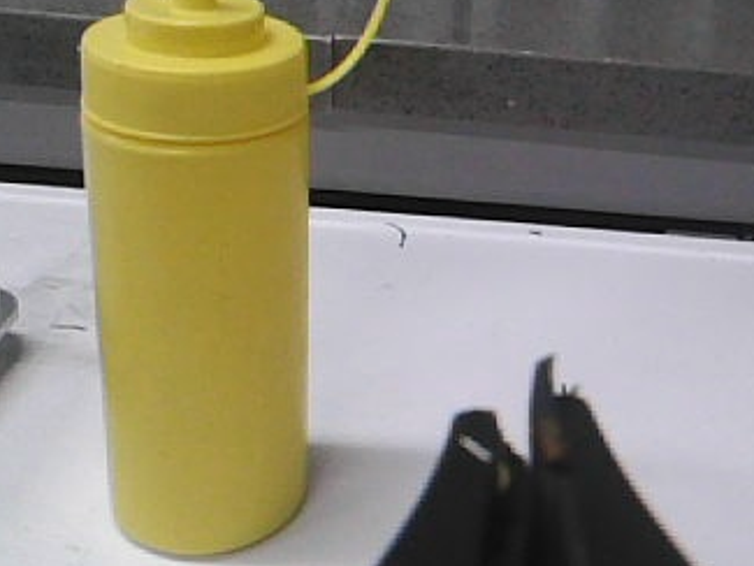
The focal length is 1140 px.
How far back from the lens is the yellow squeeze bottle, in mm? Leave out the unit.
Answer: 301
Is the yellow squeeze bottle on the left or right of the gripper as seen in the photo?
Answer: left
